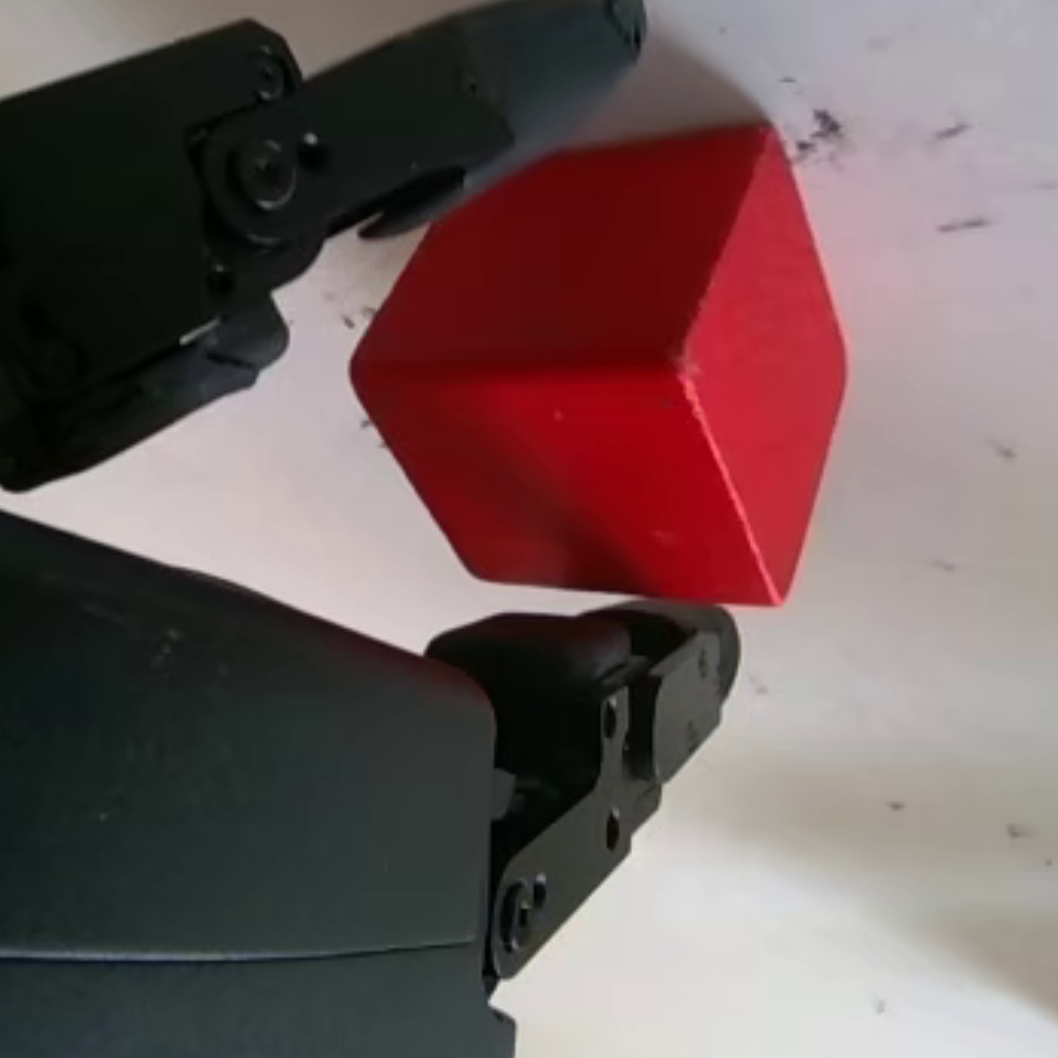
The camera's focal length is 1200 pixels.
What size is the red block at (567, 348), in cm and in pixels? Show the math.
Real span ≈ 7.0 cm
Endpoints: (370, 329), (847, 375)
Span in pixels = sqrt((847 - 370)^2 + (375 - 329)^2) = 479 px
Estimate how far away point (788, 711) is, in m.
0.25
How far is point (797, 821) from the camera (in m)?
0.28
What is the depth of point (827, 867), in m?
0.29
